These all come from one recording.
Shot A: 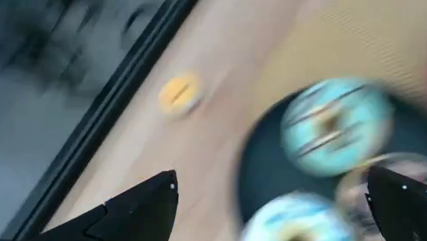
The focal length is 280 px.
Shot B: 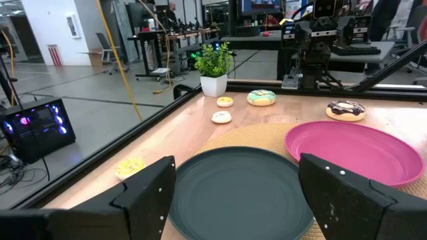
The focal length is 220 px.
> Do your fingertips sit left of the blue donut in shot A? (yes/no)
yes
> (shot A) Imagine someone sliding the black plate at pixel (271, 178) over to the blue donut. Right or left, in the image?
right
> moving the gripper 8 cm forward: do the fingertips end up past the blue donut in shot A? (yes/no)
no
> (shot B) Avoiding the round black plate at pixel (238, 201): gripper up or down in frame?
up
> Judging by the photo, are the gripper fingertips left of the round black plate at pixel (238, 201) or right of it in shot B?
left
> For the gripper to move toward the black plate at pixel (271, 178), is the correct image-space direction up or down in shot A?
down
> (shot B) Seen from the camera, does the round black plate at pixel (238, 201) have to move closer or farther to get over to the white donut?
farther
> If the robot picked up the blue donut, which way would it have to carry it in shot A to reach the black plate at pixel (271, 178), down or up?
down
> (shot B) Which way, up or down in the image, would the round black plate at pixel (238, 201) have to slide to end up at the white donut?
up
